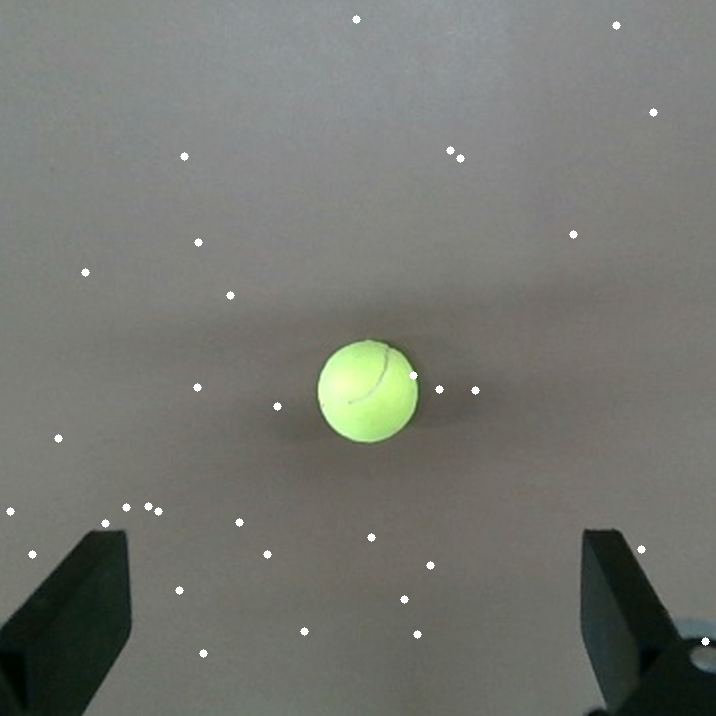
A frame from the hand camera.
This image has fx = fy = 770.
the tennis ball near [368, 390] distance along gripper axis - 0.342 m.
